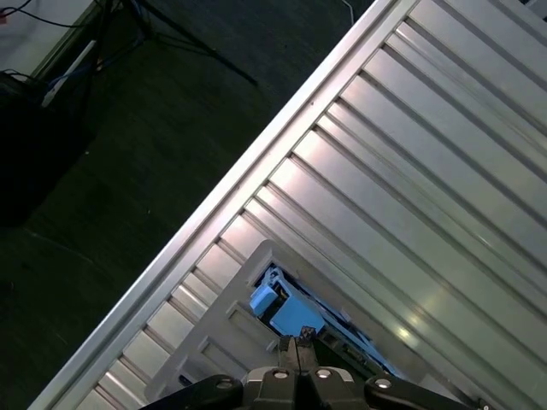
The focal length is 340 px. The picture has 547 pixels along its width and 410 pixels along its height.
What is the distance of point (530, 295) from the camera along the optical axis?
35.3cm

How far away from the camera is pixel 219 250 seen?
354mm

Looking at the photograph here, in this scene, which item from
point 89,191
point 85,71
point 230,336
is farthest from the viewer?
point 89,191

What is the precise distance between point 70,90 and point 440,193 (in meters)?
1.23

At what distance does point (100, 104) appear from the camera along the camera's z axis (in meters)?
1.17

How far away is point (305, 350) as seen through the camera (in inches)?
5.62

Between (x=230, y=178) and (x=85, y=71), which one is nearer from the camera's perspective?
(x=230, y=178)

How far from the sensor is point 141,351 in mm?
347

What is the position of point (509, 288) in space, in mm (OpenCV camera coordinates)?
(249, 84, 353)

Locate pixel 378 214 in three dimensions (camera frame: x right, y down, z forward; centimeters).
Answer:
(11.0, 0.6, 35.6)

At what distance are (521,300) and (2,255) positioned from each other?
1404mm

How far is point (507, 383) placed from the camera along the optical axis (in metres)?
0.35

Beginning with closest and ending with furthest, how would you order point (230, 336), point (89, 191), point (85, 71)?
point (230, 336) < point (85, 71) < point (89, 191)

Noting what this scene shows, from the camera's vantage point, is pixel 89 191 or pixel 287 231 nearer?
pixel 287 231

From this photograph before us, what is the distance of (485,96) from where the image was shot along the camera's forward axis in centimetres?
36.0

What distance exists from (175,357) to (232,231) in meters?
0.14

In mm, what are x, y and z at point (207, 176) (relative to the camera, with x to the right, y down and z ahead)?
(-223, -109, 1137)

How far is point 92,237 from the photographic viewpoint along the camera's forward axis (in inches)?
44.40

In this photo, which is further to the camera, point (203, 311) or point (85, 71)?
point (85, 71)

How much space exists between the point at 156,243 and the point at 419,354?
0.94 m

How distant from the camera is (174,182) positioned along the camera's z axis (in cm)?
113.9

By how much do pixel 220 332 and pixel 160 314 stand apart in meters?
0.07

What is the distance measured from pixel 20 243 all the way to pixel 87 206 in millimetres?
254
